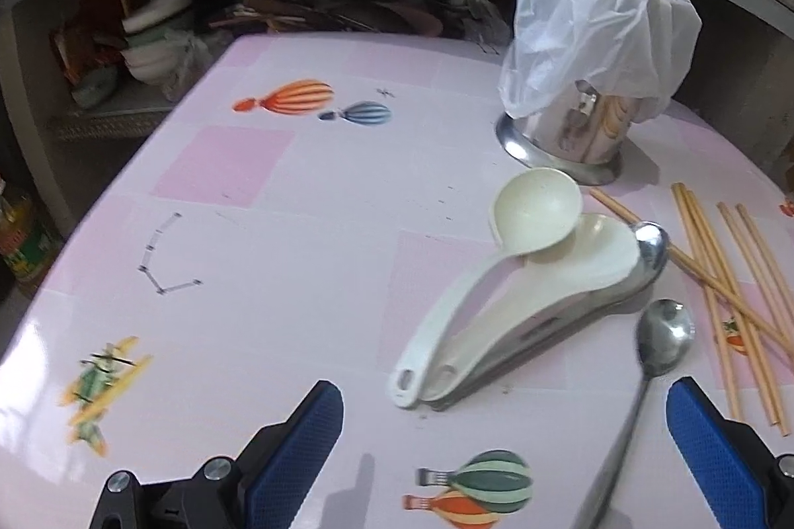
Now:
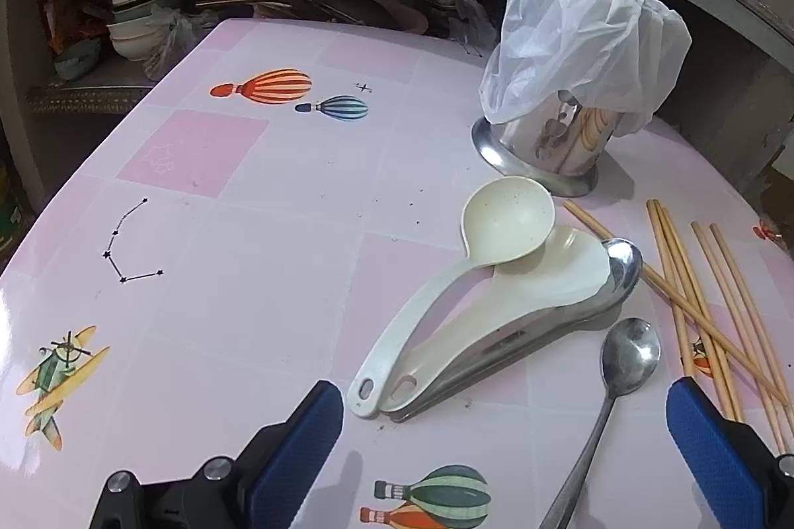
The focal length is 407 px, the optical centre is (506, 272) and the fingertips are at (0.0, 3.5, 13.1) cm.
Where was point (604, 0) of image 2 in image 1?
out of view
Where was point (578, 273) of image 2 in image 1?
[608, 258]
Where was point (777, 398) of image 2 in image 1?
out of view
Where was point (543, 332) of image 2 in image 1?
[577, 317]
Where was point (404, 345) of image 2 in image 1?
[442, 336]
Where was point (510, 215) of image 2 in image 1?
[539, 205]
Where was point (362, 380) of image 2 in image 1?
[402, 371]
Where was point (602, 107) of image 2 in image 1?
[620, 94]
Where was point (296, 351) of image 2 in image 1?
[337, 347]
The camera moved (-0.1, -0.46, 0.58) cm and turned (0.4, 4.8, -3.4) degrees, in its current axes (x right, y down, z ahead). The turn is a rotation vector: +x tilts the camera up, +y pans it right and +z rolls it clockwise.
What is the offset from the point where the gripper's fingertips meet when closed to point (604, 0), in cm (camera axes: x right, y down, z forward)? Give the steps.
Same point in image 1: out of view, so can't triangulate
Depth by eye ≈ 20.7 cm
Right of the camera ≈ 6.1 cm
Down from the camera ≈ -16.9 cm
Offset = (right, down, depth) - fingertips = (6.1, -16.9, 20.7) - (0.0, 3.5, 13.1) = (6.1, -20.4, 7.6) cm
Between the fingers? no
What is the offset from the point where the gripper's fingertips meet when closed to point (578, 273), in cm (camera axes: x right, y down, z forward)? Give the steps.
Same point in image 1: (608, 258)
Lens distortion: small
With the camera's turn undone = (608, 258) rotated by (-0.4, -4.8, 3.4) degrees = (573, 266)
Shift in y = 266 - 273 = -7 px, too small to triangulate
Depth by eye ≈ 24.6 cm
Right of the camera = (x - centre x) × depth / focal length = (578 - 506) × 24.6 / 407 = 4.4 cm
Down from the camera = (y - centre y) × depth / focal length = (273 - 272) × 24.6 / 407 = 0.1 cm
Offset = (right, down, depth) - fingertips = (4.4, 0.1, 24.6) - (0.0, 3.5, 13.1) = (4.4, -3.4, 11.5) cm
Between the fingers? no
